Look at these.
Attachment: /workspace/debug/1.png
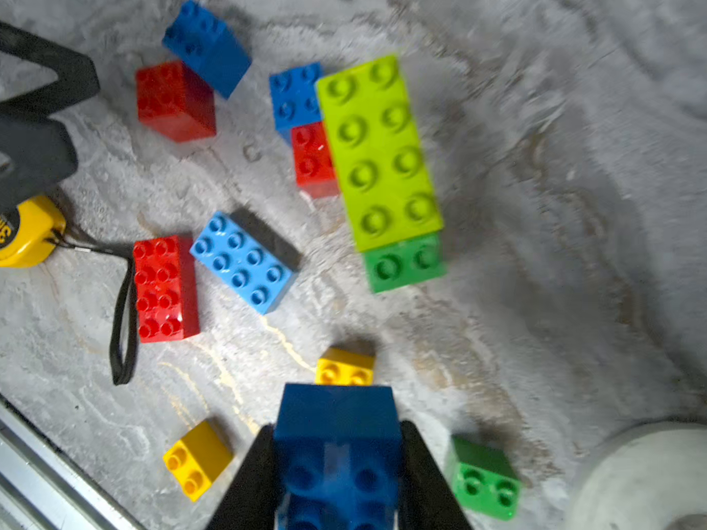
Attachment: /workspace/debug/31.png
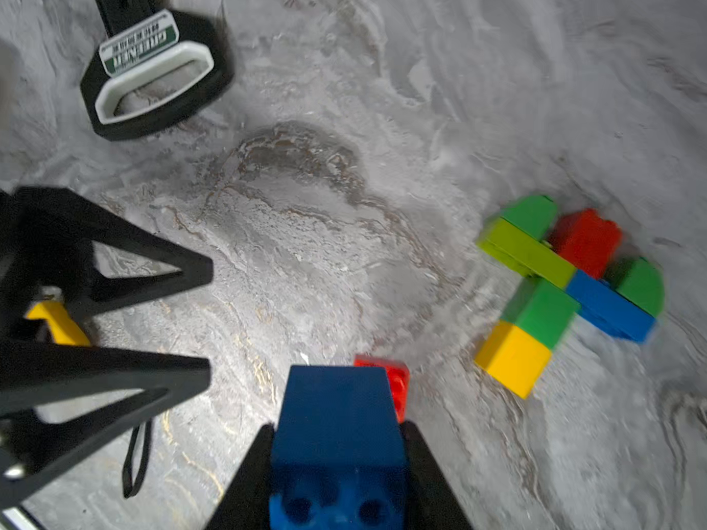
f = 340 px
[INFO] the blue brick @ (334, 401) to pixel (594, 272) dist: 24 cm
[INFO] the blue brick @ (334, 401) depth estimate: 10 cm
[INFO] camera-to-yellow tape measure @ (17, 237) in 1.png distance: 23 cm
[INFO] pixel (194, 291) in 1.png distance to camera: 23 cm
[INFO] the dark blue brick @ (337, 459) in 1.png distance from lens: 8 cm
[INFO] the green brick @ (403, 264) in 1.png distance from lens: 14 cm
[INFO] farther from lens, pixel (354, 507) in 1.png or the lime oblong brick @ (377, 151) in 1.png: the lime oblong brick @ (377, 151) in 1.png
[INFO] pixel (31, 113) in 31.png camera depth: 30 cm
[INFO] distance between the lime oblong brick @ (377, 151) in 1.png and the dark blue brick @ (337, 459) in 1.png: 9 cm
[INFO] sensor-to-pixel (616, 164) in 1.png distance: 20 cm
